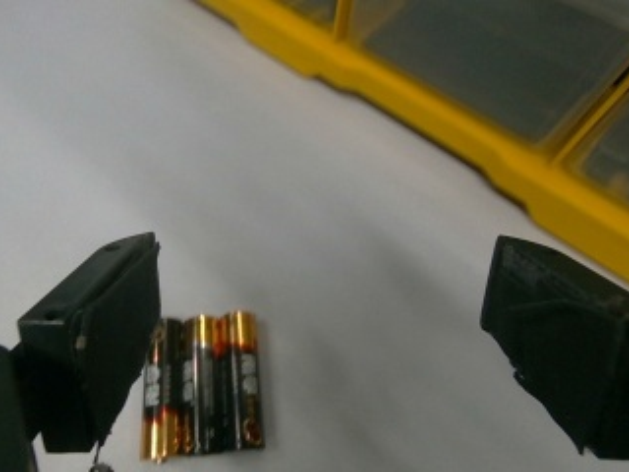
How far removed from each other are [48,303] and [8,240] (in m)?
0.152

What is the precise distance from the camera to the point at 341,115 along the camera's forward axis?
237 millimetres

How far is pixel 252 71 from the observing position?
0.812 ft

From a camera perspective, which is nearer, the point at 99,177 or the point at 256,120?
the point at 99,177

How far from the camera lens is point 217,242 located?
7.57 inches

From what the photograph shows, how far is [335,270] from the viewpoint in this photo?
0.191 meters

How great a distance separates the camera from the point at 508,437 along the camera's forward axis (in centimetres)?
16.5

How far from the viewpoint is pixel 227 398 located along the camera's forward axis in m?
0.149

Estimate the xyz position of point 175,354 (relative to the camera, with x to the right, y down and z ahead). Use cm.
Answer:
(-5.2, 4.4, 15.4)

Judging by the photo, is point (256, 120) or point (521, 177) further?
point (256, 120)

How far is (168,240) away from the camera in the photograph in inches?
7.49

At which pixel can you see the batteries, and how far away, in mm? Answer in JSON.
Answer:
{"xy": [201, 394], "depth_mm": 149}

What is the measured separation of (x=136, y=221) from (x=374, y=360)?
123 mm

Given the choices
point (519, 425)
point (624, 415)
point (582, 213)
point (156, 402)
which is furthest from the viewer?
point (582, 213)

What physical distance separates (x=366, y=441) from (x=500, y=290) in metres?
0.094

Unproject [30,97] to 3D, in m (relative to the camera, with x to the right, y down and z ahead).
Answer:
(-0.158, -0.077, 0.224)

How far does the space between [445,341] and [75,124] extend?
212mm

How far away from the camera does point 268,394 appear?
0.163m
